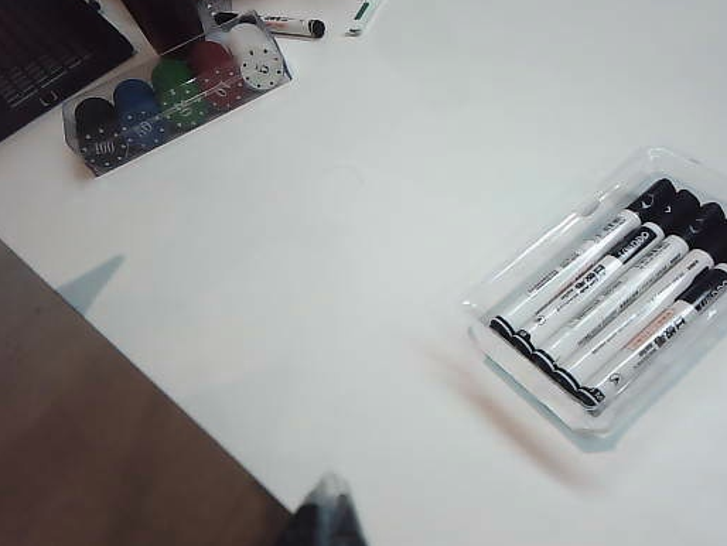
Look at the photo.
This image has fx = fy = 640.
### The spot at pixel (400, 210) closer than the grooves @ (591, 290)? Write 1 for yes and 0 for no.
0

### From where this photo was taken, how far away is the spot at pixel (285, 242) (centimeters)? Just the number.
47.3

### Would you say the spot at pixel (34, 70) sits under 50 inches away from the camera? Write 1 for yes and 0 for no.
1

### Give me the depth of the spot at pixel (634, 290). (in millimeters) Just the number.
346

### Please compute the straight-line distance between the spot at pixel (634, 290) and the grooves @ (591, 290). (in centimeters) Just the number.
2.2

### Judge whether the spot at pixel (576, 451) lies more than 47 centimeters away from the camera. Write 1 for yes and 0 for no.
0

